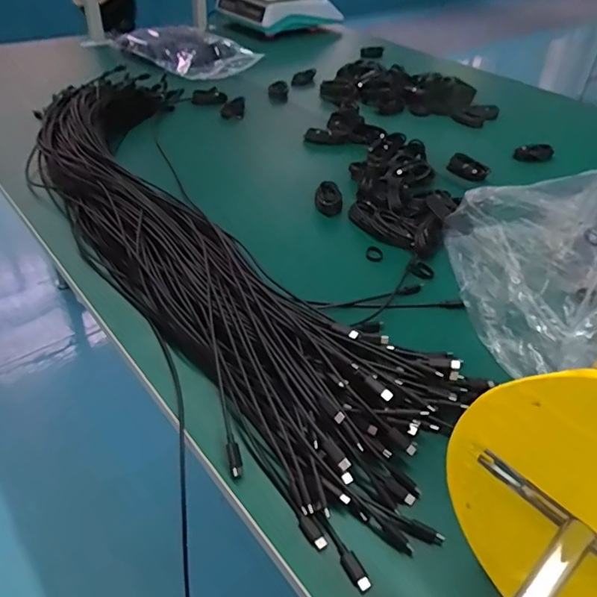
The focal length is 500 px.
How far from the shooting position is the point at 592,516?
0.23 meters

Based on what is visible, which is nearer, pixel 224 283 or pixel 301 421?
pixel 301 421

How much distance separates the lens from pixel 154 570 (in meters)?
1.41

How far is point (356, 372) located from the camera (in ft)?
1.47

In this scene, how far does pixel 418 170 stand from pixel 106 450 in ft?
3.71

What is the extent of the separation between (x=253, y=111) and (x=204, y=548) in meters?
1.19

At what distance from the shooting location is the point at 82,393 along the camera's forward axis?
1.41m

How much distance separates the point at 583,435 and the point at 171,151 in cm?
87.1

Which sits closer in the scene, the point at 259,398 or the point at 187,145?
the point at 259,398

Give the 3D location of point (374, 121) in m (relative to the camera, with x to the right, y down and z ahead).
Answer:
(0.151, -0.353, 1.001)

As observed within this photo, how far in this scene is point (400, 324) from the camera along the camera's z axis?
57.2 centimetres

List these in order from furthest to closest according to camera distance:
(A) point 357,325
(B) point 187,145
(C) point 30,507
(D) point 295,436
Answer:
(C) point 30,507, (B) point 187,145, (A) point 357,325, (D) point 295,436

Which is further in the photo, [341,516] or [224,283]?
[224,283]

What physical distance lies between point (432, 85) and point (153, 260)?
0.82 metres

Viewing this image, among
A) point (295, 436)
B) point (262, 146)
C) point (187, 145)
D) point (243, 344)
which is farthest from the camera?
point (262, 146)

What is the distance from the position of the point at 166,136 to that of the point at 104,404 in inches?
31.62

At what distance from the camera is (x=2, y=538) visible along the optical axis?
135.4 centimetres

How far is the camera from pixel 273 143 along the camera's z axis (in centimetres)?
107.9

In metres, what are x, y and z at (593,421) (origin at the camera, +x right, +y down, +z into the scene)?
(0.122, 0.051, 0.208)

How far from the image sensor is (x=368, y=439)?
0.43m

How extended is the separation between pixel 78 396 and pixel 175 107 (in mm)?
858

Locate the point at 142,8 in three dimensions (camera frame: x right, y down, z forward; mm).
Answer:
(-773, -1441, 2498)

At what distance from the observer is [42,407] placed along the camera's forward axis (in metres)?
1.43
